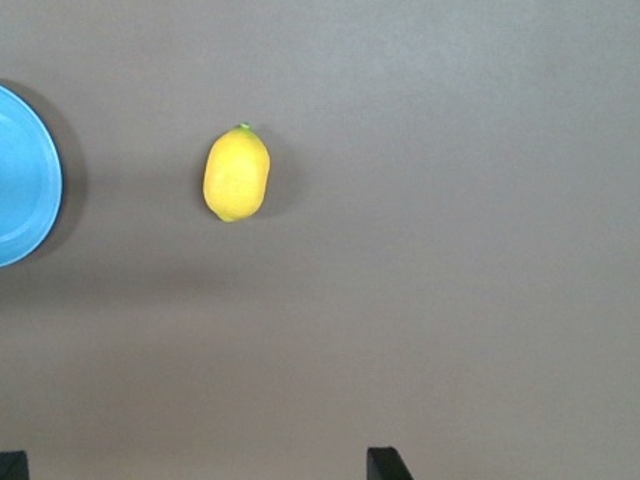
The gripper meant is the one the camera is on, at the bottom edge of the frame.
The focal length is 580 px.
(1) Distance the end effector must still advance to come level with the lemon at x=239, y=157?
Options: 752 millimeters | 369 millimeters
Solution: 369 millimeters
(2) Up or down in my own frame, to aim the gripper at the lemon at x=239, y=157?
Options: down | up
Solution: up
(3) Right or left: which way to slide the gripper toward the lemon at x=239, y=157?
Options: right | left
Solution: right
